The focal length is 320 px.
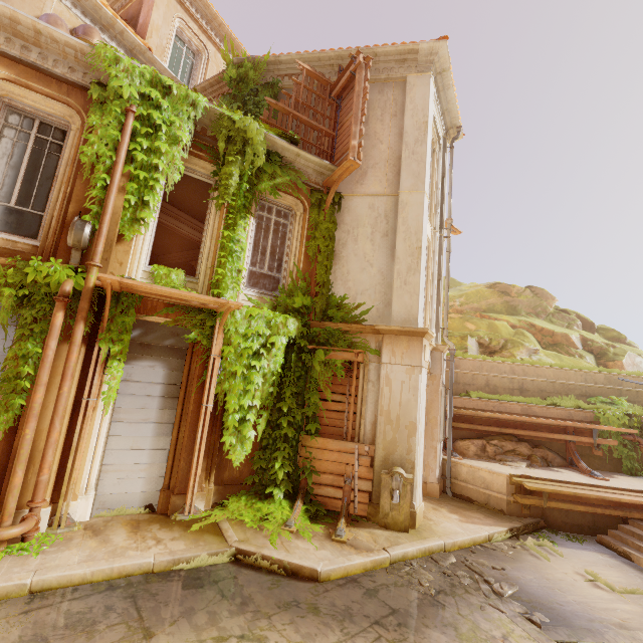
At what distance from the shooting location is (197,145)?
770cm

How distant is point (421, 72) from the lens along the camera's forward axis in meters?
9.59

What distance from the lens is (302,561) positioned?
539 centimetres

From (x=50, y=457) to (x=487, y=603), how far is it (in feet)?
24.7

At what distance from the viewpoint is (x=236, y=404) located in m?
7.24

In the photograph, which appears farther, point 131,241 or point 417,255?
point 417,255

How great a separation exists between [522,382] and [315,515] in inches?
397

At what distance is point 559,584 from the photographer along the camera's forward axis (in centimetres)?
595

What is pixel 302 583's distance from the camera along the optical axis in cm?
514

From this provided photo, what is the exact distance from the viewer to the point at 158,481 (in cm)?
681

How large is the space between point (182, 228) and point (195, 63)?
7.25 m

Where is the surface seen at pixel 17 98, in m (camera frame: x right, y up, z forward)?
(-5.96, 4.36, 6.30)

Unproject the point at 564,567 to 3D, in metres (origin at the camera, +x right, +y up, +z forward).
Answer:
(4.99, -5.05, 6.61)

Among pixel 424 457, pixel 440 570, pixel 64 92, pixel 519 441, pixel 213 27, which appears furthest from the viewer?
pixel 213 27

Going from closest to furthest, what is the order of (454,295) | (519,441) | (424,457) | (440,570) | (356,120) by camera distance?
(440,570), (356,120), (424,457), (519,441), (454,295)

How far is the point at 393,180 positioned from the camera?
9250 mm

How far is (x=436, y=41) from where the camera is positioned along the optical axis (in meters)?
9.12

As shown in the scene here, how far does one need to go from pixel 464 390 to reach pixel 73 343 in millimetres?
12528

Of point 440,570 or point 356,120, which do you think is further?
point 356,120

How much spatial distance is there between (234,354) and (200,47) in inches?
525

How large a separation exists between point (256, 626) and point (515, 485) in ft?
25.0

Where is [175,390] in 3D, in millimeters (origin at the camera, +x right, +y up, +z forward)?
(-3252, -1531, 7152)

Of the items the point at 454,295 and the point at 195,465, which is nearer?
the point at 195,465
